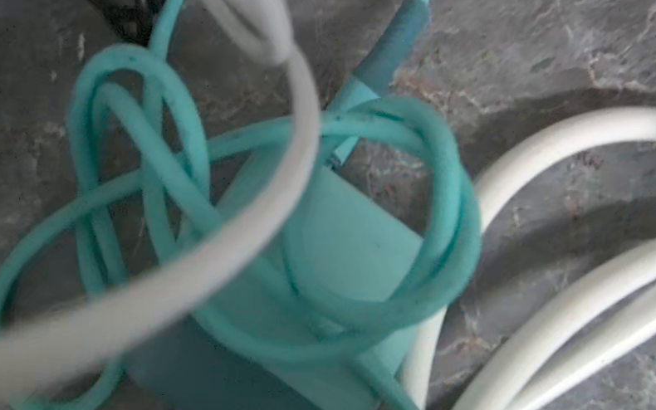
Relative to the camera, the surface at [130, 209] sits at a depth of 11.3 cm.
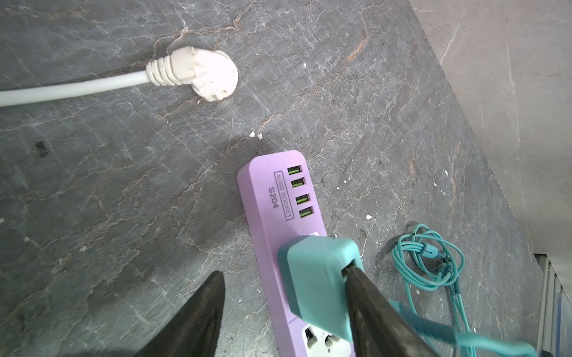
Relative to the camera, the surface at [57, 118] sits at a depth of 12.0 cm.
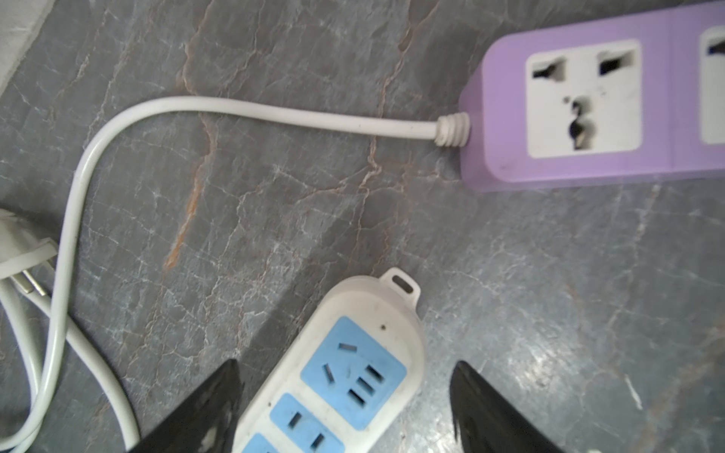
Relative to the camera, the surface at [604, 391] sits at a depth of 11.5 cm.
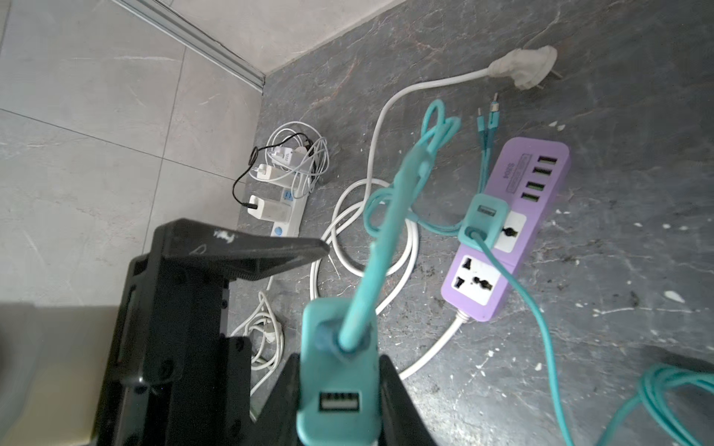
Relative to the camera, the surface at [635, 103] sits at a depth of 20.2 cm.
